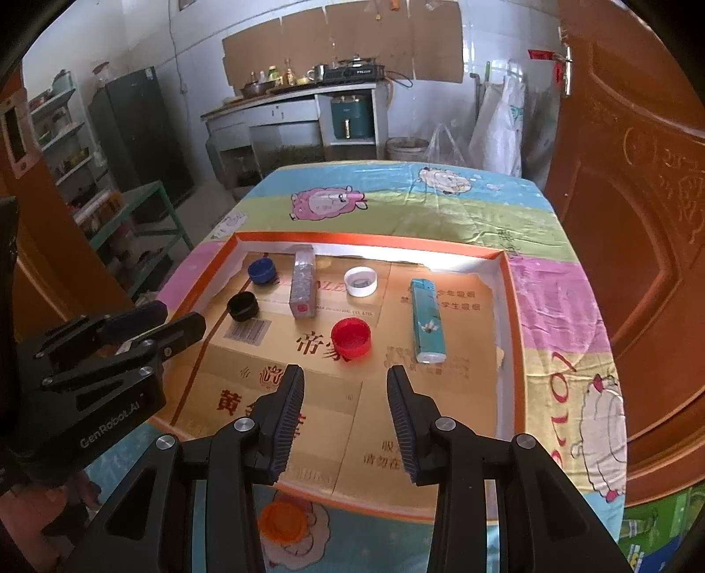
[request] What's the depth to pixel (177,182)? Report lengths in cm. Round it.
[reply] The camera is 210 cm from pixel (177,182).
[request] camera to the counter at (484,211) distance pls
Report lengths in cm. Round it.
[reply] Close to 33 cm.
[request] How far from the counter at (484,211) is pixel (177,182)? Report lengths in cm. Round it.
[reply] It's about 277 cm.
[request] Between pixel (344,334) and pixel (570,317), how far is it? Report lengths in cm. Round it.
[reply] I get 23 cm.
